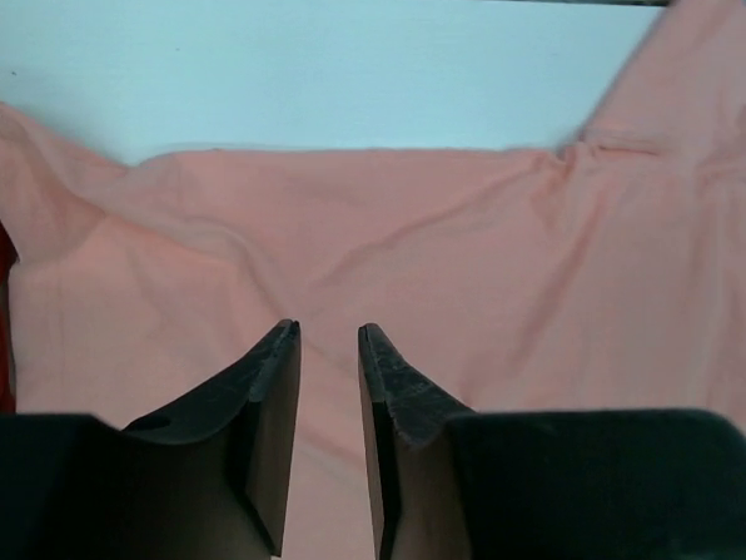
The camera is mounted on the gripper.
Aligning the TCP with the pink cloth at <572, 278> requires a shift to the right.
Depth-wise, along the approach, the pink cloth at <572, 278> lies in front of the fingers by 14.2 centimeters.
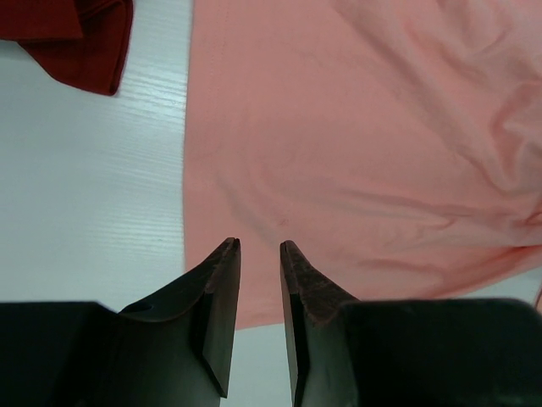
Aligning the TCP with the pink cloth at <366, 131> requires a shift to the right.
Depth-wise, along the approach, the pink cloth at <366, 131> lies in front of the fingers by 13.2 centimeters.
